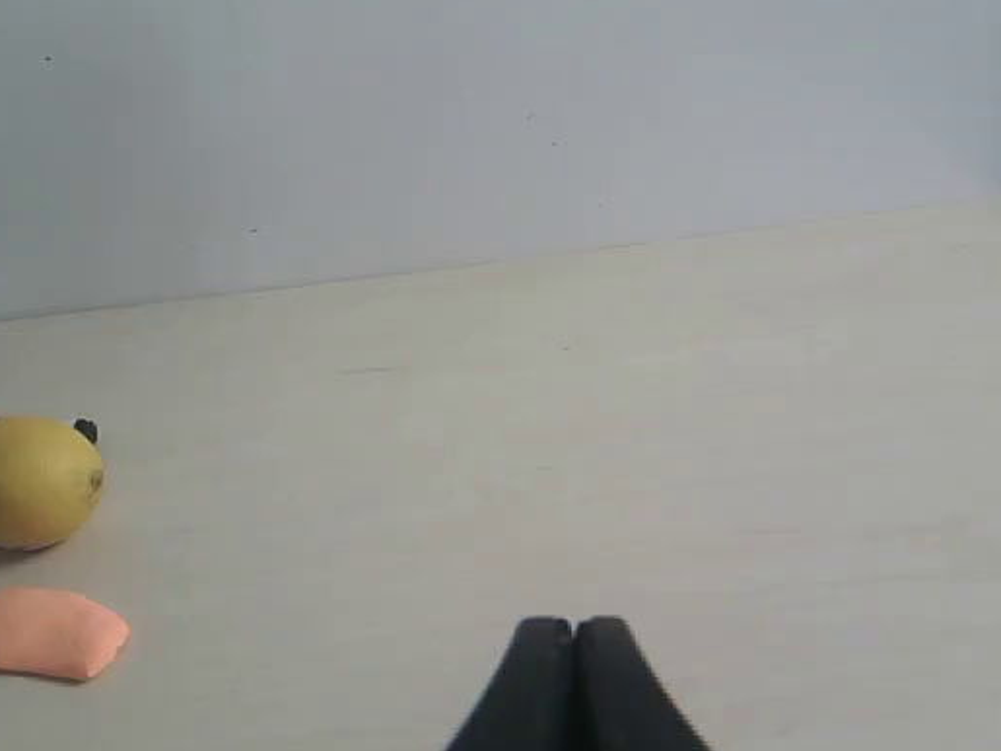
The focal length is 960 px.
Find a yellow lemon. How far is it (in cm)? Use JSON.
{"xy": [26, 477], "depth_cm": 41.1}
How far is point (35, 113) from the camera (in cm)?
58.9
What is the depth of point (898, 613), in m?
0.365
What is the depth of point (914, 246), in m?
0.647
